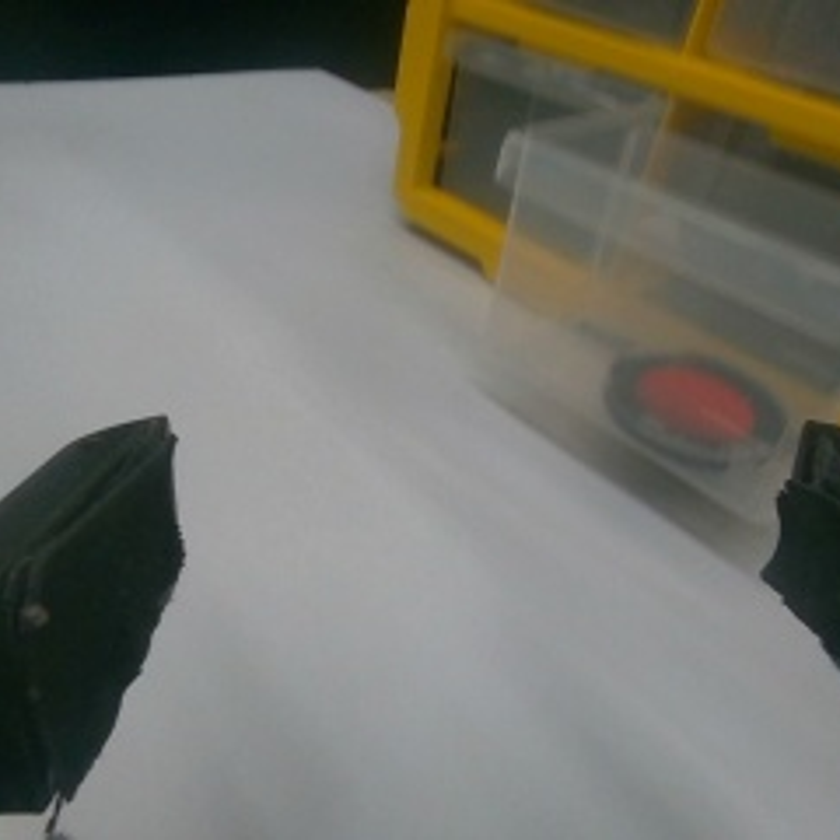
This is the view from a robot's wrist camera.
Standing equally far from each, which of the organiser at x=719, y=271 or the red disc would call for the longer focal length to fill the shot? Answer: The red disc.
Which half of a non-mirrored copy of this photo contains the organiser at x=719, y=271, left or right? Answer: Right.
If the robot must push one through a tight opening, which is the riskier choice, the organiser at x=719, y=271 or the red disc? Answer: The organiser.
